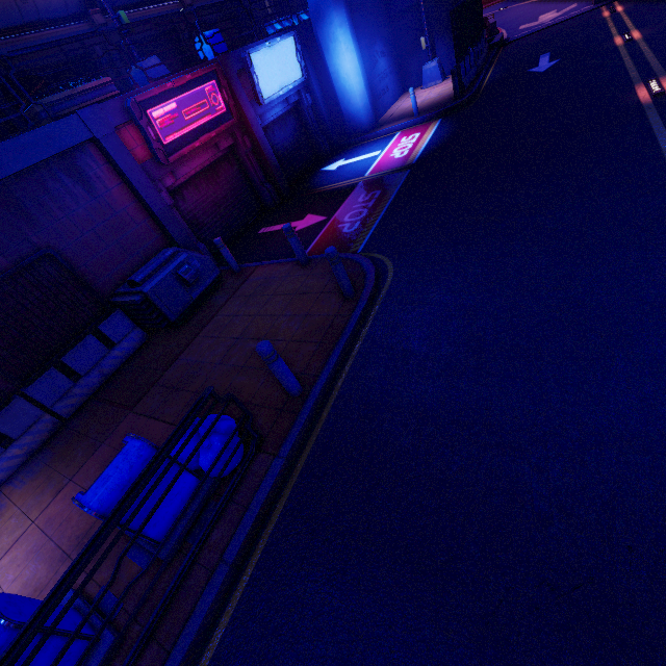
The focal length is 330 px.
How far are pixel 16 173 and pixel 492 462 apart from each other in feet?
33.2

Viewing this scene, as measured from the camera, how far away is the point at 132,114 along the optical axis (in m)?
8.34

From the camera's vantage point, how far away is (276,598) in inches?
135

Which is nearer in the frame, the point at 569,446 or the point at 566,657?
the point at 566,657

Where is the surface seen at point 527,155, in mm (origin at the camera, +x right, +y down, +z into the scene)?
(4863, -4446, 8344)

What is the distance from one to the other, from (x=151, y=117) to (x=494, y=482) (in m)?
11.0

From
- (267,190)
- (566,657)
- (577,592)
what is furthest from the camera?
(267,190)

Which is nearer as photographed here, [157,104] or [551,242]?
[551,242]

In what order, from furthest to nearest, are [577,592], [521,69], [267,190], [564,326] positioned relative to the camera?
[521,69] → [267,190] → [564,326] → [577,592]

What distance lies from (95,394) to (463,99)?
16460mm

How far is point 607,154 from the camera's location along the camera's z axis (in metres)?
7.00

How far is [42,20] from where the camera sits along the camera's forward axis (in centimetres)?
1127

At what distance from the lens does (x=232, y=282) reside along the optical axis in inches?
362

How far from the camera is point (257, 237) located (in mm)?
11656

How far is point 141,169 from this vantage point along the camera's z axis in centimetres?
876

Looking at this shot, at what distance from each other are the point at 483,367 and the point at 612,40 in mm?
16157

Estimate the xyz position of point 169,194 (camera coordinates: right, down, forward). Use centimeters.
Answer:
(-509, -431, 1034)

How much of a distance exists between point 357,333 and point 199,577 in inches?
157

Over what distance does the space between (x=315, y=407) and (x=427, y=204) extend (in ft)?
20.5

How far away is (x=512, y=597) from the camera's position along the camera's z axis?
277cm

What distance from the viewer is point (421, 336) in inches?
208

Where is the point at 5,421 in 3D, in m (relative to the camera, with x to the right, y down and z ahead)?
(-6.38, 1.74, 6.50)

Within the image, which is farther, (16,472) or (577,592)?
(16,472)
